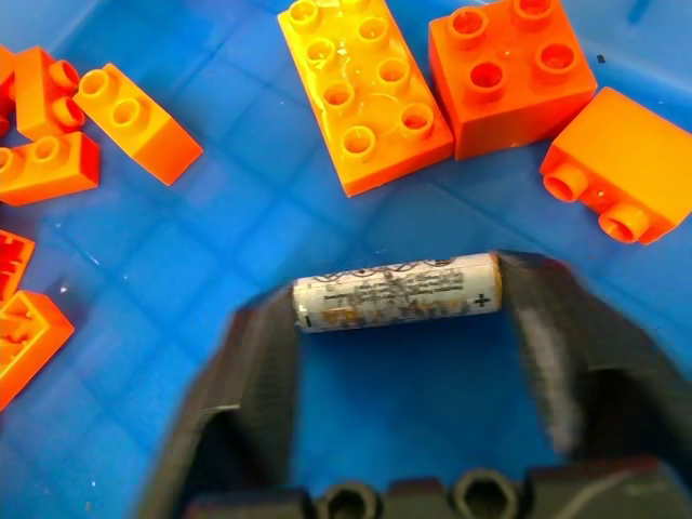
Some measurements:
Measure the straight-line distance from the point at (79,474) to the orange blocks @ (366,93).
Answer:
About 0.127 m, straight-line.
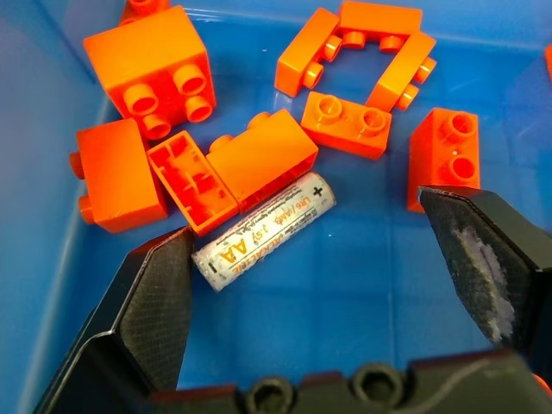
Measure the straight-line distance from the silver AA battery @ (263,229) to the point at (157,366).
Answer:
About 0.051 m, straight-line.
